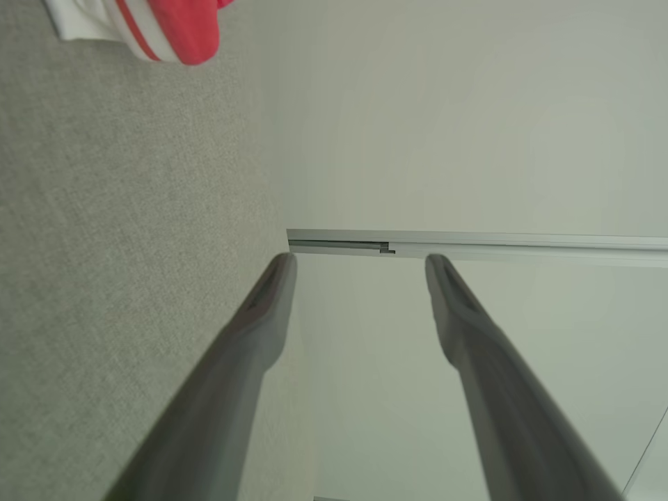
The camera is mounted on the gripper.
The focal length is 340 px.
depth of the spot at pixel x=177, y=151
Use cm. Answer in a sentence.
The z-distance from the camera to the spot at pixel x=177, y=151 is 21.3 centimetres.

Which one is less deep in the scene, the spot at pixel x=35, y=134 or the spot at pixel x=73, y=344? Answer in a sentence.
Between the spot at pixel x=35, y=134 and the spot at pixel x=73, y=344, the lens is nearest to the spot at pixel x=35, y=134.

Distance to the spot at pixel x=457, y=248 exceeds distance to the spot at pixel x=142, y=122 by how much? Use cm. Answer in a sentence.
Seen from the camera, the spot at pixel x=457, y=248 lies further off than the spot at pixel x=142, y=122 by about 54.6 centimetres.

What is the depth value of the spot at pixel x=236, y=205? Use cm. Answer in a sentence.
From the viewpoint of this photo, the spot at pixel x=236, y=205 is 28.7 centimetres away.

